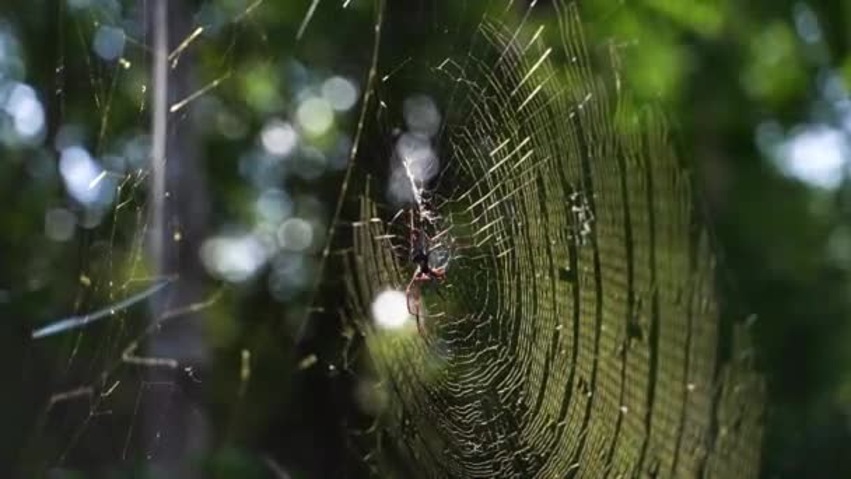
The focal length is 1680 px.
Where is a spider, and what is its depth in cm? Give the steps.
Location: (422, 268)
Opposite edges: (412, 210), (420, 334)
Span in the image = sqrt((420 - 412)^2 + (334 - 210)^2) = 124 px
Real span: about 6.5 cm
Distance from the camera = focal length * real span / span in the image = 1680 * 6.5 / 124 = 88.1 cm
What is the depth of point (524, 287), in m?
0.802
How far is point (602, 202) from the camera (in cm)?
73.1
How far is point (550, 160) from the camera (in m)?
0.757
